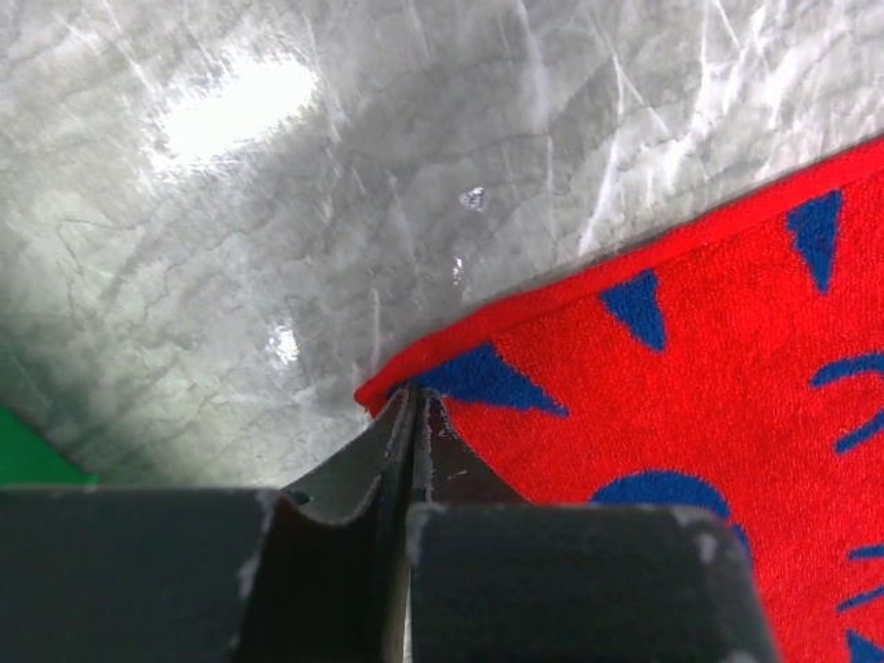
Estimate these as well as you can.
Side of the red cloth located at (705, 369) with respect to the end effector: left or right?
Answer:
right
